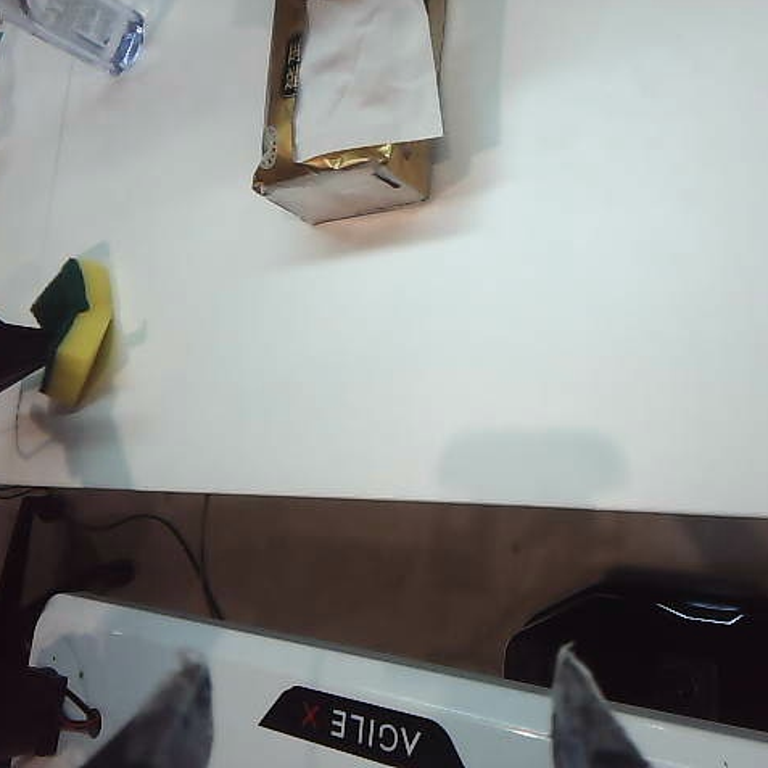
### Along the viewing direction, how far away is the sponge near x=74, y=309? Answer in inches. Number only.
23.3

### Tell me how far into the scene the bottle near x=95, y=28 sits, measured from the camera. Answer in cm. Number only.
63.1

